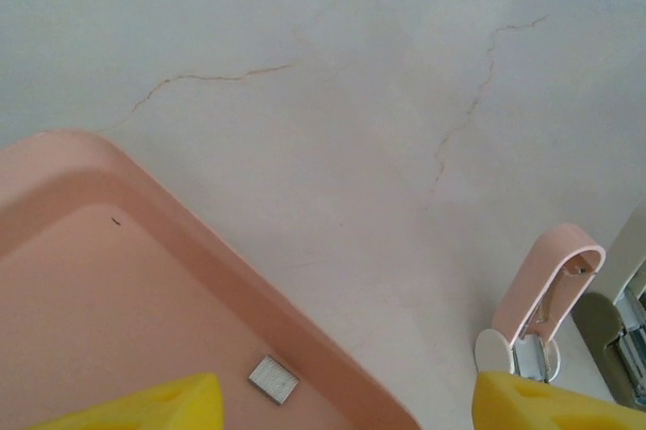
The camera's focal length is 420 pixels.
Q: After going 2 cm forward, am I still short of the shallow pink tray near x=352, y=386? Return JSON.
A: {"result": true}
